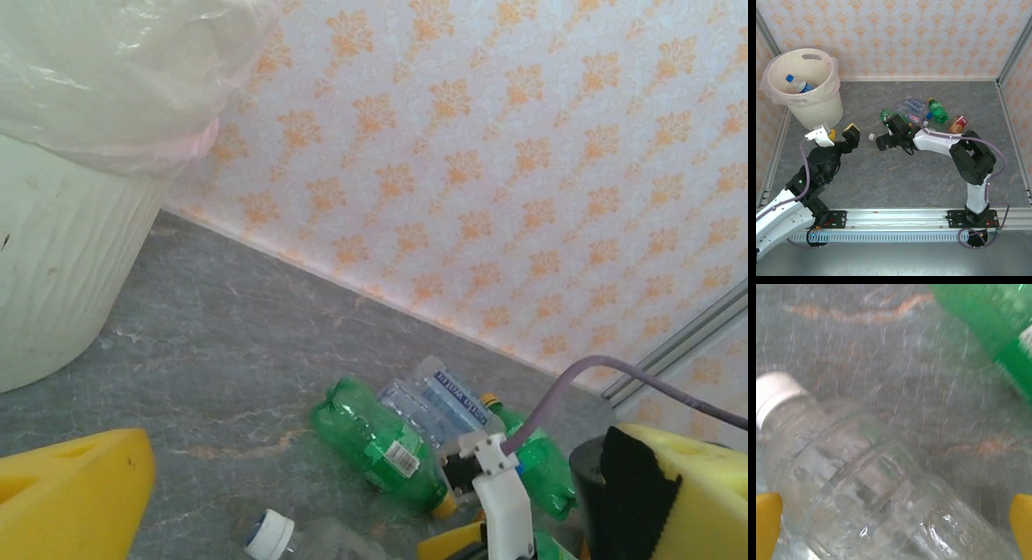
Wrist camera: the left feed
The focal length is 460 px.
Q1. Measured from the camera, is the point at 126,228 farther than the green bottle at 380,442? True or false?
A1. False

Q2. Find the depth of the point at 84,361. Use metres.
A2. Approx. 0.367 m

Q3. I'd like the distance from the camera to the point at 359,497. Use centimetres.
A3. Approx. 41.3 cm

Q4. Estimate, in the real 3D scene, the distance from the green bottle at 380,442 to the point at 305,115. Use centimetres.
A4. Approx. 39.2 cm

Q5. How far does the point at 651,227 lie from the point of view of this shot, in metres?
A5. Approx. 0.705 m

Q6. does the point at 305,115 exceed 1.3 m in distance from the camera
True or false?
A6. False

